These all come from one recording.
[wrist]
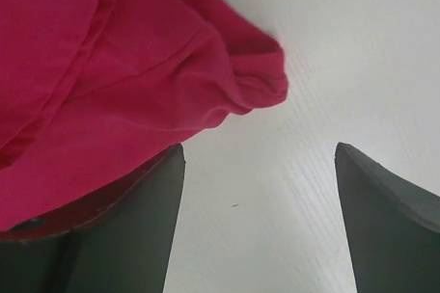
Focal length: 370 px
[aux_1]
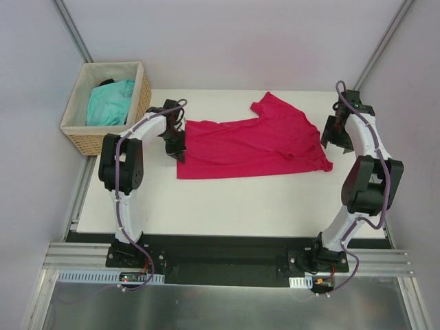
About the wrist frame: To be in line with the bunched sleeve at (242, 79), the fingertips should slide 10 millimetres left.
